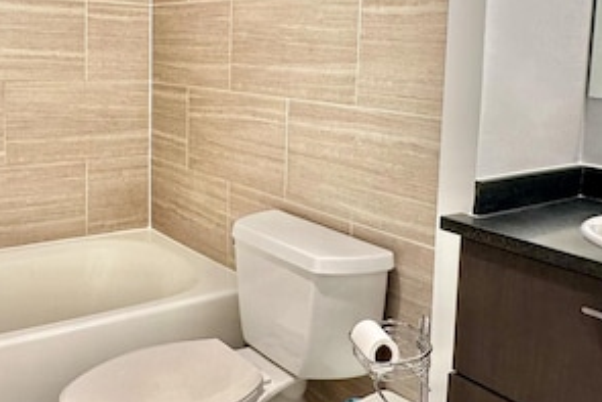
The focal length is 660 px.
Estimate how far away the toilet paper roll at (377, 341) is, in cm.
146.7
